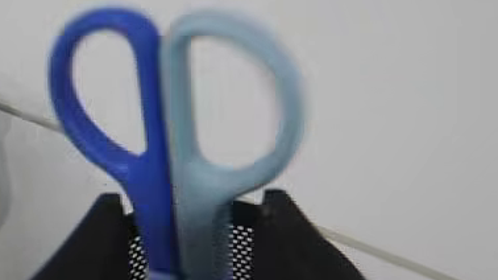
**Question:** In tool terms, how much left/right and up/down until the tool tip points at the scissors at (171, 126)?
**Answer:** 0.3 centimetres to the left and 2.1 centimetres up in the gripper frame.

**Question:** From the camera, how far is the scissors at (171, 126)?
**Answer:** Roughly 10.7 centimetres.

